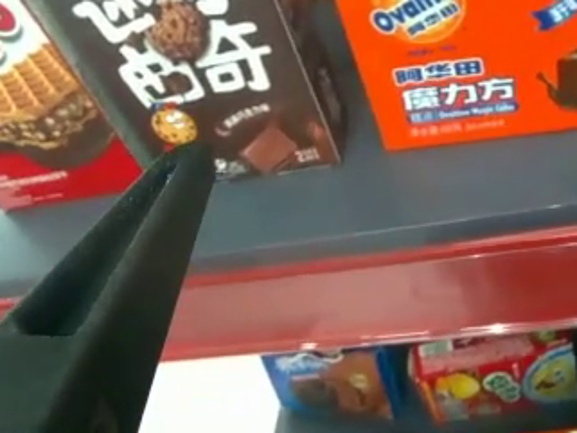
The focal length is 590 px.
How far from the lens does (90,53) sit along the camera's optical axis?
0.264 metres

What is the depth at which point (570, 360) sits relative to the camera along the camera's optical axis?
524 mm

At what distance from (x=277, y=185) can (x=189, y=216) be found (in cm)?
16.8

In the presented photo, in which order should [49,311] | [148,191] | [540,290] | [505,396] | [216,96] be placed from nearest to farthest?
[49,311]
[148,191]
[540,290]
[216,96]
[505,396]

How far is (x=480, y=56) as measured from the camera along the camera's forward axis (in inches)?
8.88

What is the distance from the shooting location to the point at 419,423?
60.6 cm

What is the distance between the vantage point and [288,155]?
0.284m

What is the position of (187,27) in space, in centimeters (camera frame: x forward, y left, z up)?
(24.6, 3.9, 7.6)

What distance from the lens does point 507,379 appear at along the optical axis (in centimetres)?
54.4

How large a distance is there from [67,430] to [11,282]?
254mm

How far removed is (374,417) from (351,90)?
426 mm

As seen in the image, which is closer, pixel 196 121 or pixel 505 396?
pixel 196 121

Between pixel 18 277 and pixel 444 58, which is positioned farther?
pixel 18 277

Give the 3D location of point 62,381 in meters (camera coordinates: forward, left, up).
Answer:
(0.079, 0.027, -0.020)

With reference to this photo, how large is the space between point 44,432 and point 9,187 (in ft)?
1.005

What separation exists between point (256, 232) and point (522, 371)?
1.252ft

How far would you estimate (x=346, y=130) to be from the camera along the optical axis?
11.57 inches

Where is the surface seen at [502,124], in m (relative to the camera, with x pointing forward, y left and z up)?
(0.247, -0.094, 0.040)

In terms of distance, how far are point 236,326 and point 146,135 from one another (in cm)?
9.9

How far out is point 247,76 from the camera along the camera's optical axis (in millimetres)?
257

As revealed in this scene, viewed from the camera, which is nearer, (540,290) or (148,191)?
(148,191)

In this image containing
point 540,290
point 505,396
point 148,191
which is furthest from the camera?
point 505,396

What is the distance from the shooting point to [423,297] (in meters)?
0.234
